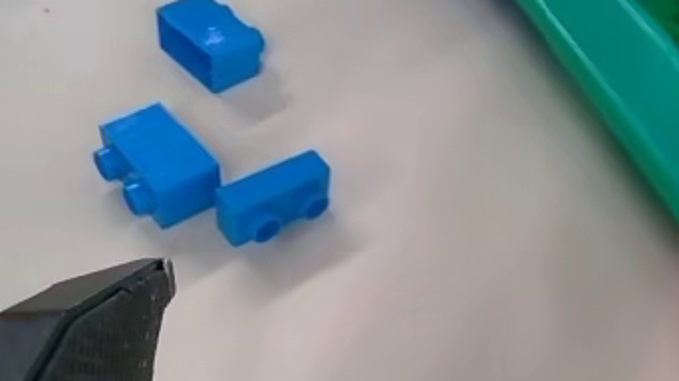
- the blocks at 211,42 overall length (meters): 0.04
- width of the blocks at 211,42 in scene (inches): 1
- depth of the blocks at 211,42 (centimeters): 25
